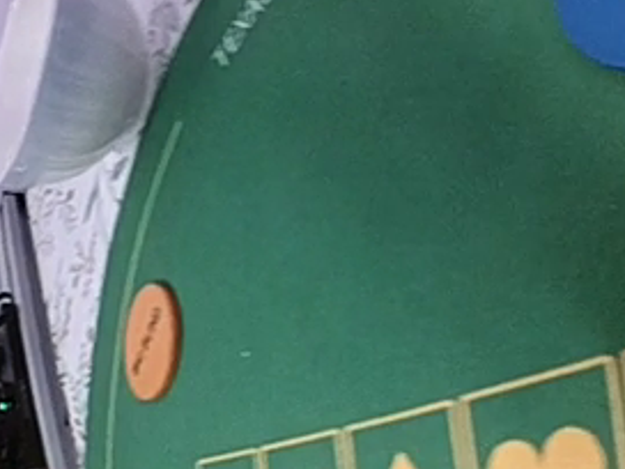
**Question:** At what distance from the camera does the spot at (x=412, y=21) appear, in centimeters?
**Answer:** 21.4 centimeters

**Question:** At what distance from the camera does the spot at (x=99, y=148) appear, in centimeters?
**Answer:** 35.5 centimeters

**Question:** At what distance from the camera does the spot at (x=161, y=132) appear, in centimeters?
**Answer:** 34.6 centimeters

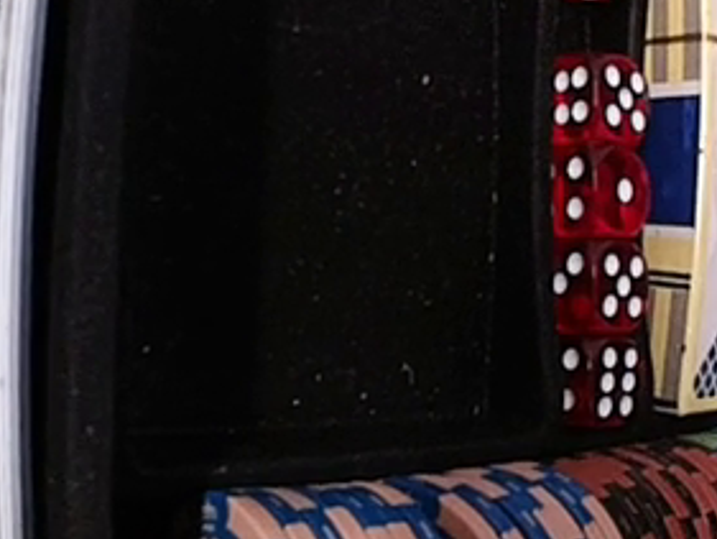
**Question:** At what distance from the camera does the spot at (x=292, y=141) appear, in centimeters?
**Answer:** 12.7 centimeters

**Question:** At what distance from the camera does the spot at (x=256, y=88) appear, in centimeters?
**Answer:** 12.4 centimeters

**Question:** At what distance from the camera does the spot at (x=253, y=478) appear, in centimeters?
**Answer:** 11.0 centimeters

